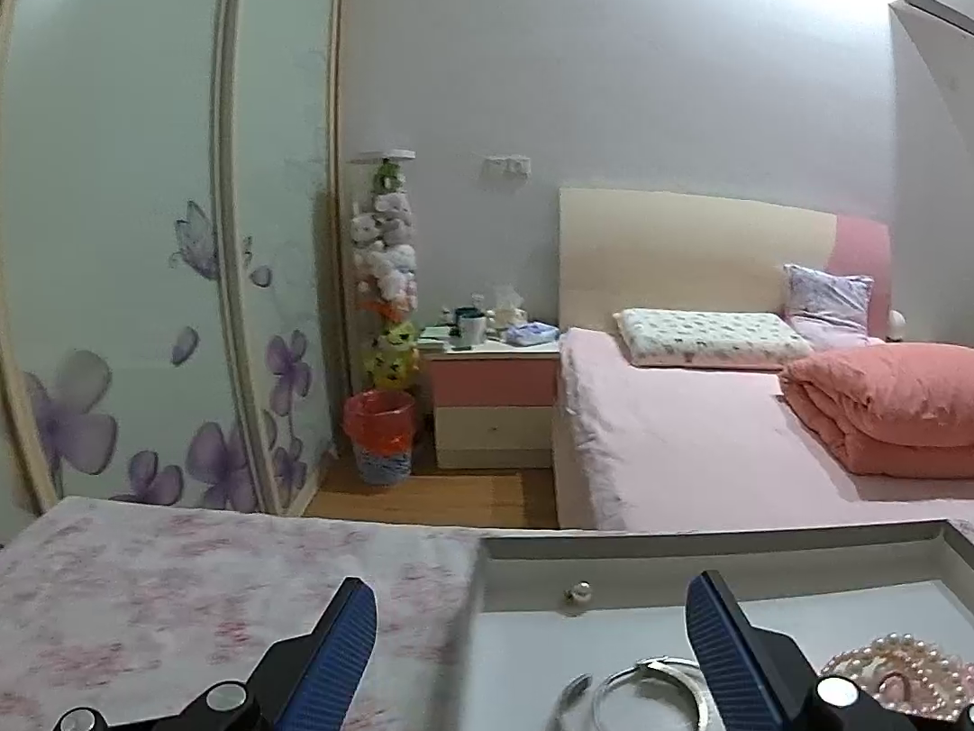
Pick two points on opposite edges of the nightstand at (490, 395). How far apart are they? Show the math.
Actual size ≈ 46.3 cm
Edge pixels: (490, 342), (492, 468)
Apparent size = √((492 − 490)² + (468 − 342)²) = 126 px
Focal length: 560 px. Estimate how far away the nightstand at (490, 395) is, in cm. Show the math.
Depth = focal length × actual size ÷ apparent size = 560 × 46.3 ÷ 126 = 205.8 cm
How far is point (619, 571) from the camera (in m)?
0.310
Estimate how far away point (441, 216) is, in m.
2.038
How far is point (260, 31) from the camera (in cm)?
116.0
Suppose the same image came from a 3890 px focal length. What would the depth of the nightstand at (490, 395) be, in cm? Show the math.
Depth = focal length × actual size ÷ apparent size = 3890 × 46.3 ÷ 126 = 1429.4 cm
